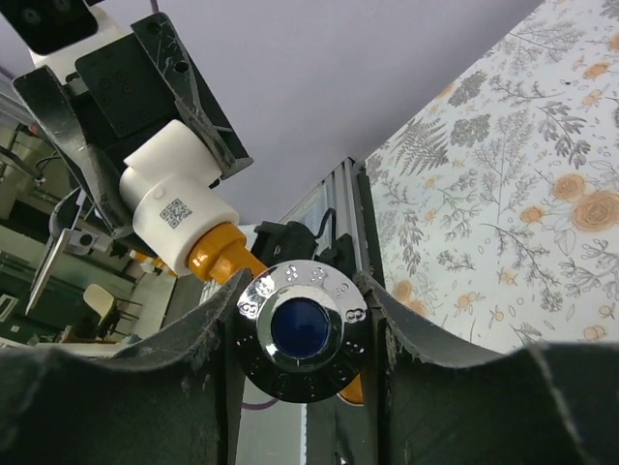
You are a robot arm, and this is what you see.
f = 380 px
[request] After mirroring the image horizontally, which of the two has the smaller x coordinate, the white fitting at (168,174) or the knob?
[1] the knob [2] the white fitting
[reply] 1
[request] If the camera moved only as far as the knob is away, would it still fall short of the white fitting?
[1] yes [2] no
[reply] 1
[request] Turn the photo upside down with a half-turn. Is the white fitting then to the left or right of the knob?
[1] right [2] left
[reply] 1
